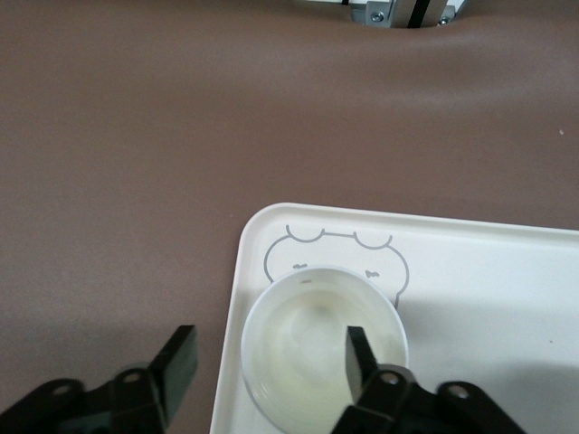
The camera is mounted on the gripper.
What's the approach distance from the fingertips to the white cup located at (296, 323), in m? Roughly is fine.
0.02 m.
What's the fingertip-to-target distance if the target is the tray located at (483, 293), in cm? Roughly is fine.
16 cm.
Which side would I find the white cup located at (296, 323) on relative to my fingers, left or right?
Right.
